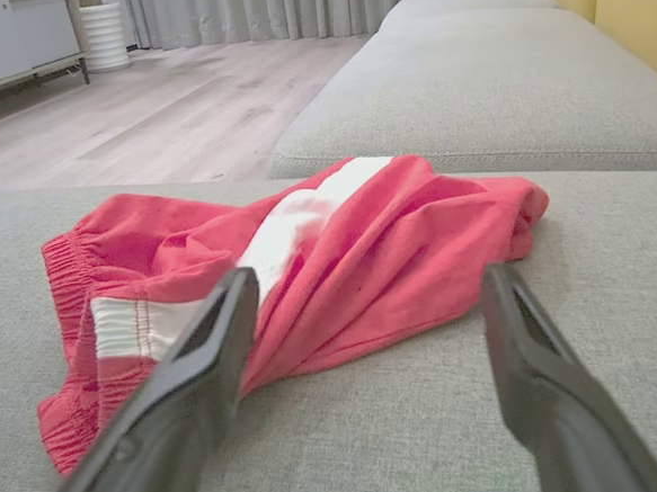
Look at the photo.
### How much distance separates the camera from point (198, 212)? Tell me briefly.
About 33.0 centimeters from the camera.

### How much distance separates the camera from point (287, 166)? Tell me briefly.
About 67.5 centimeters from the camera.

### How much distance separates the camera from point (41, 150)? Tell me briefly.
About 201.1 centimeters from the camera.

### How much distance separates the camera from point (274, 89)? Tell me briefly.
About 247.2 centimeters from the camera.

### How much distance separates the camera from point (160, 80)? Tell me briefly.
About 292.3 centimeters from the camera.

